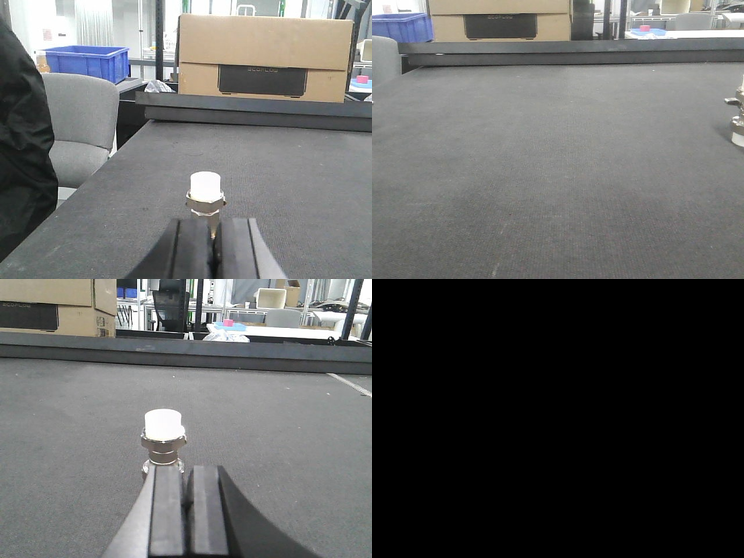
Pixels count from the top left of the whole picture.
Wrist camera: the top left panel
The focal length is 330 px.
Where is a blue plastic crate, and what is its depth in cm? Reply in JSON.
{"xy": [90, 62], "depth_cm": 130.4}
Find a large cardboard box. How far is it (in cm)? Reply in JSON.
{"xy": [265, 56], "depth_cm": 85.6}
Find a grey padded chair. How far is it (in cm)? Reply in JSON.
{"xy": [77, 128], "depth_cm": 107.7}
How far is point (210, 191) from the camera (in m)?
0.36
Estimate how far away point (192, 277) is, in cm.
7.9
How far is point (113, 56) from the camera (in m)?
1.37
